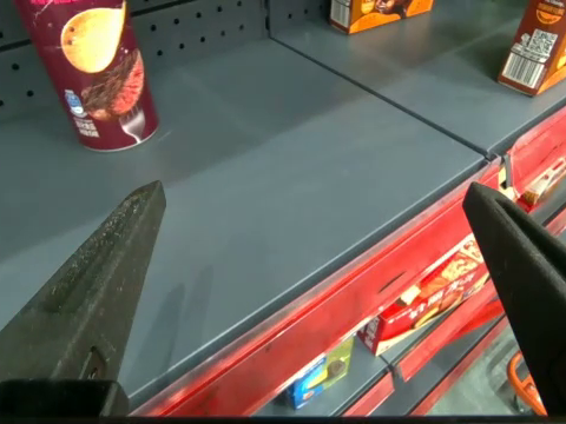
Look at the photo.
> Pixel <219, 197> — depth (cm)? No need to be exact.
About 26cm
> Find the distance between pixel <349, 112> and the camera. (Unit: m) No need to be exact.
About 0.32m
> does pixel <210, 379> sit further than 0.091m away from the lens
Yep
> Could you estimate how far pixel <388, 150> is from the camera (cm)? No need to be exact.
About 29cm
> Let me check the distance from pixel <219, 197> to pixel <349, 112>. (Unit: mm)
About 134mm
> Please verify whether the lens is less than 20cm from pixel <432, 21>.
Nope
